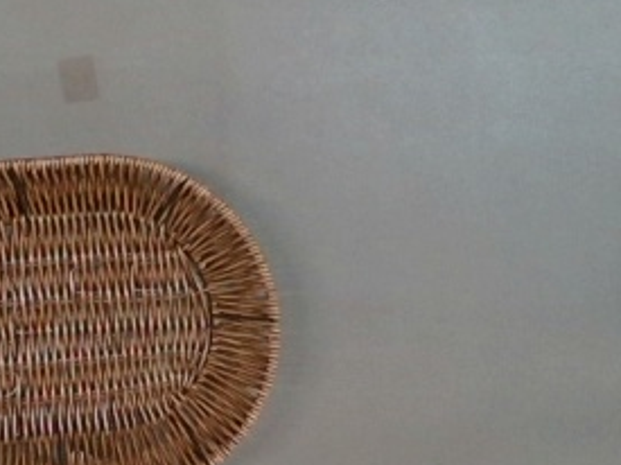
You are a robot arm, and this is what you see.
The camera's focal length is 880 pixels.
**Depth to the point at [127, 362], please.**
57.0 cm

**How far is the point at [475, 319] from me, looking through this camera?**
62.4 cm

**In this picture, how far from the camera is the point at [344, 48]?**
59.3 cm

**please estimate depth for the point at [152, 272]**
57.1 cm

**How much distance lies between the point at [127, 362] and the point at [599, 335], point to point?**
32.6 cm

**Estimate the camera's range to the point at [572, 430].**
64.4 cm

